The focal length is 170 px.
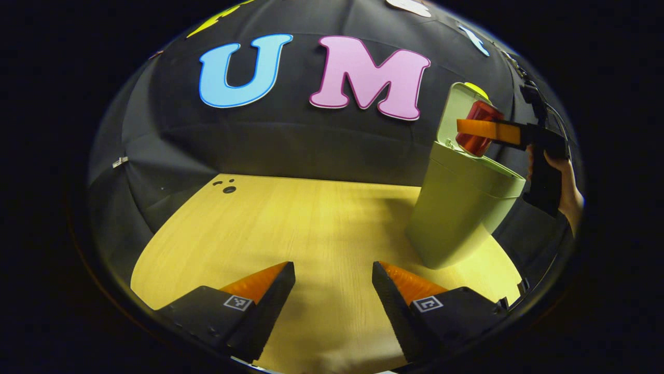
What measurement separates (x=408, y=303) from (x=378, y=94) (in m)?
0.540

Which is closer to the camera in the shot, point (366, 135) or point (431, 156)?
point (431, 156)

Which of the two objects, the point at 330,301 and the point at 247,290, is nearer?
the point at 247,290

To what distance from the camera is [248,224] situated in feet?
1.298

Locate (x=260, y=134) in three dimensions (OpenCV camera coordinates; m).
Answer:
(-0.239, -0.214, 0.483)

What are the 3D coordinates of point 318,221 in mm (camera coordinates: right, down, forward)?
(-39, 91, 447)

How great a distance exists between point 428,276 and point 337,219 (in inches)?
11.92

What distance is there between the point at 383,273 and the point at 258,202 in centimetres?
45.7

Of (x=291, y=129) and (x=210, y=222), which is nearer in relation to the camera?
(x=210, y=222)

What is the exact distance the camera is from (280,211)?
46.2 centimetres

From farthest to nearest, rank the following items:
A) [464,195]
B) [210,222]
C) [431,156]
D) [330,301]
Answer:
1. [210,222]
2. [431,156]
3. [330,301]
4. [464,195]

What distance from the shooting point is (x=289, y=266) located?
0.471ft

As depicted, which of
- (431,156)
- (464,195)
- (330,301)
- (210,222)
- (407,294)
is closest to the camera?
(407,294)

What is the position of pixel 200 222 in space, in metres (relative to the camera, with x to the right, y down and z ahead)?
(-0.378, 0.098, 0.359)

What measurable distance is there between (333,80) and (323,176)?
0.382m

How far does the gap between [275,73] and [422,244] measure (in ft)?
2.172

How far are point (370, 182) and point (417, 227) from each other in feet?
1.005

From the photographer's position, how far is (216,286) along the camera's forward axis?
0.215 m

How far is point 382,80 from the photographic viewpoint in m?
0.375

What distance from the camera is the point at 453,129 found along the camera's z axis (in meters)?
0.290

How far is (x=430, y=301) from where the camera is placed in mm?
63

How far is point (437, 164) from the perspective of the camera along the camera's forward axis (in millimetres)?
293

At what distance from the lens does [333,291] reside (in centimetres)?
26.3
